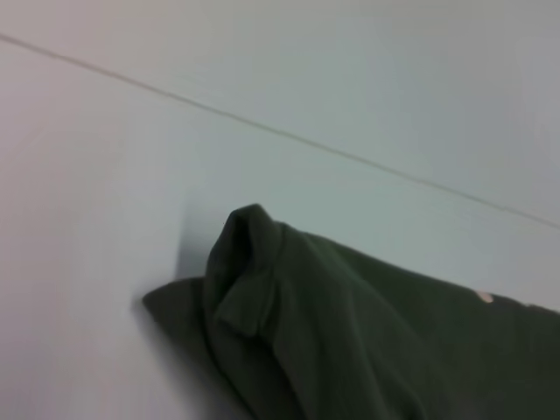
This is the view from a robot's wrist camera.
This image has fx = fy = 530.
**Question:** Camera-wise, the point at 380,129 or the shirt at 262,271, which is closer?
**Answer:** The shirt at 262,271

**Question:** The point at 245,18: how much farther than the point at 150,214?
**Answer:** Approx. 15.8 centimeters

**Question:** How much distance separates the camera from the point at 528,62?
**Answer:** Approx. 66.5 centimeters

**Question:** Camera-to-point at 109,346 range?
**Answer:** Approx. 22.4 centimeters

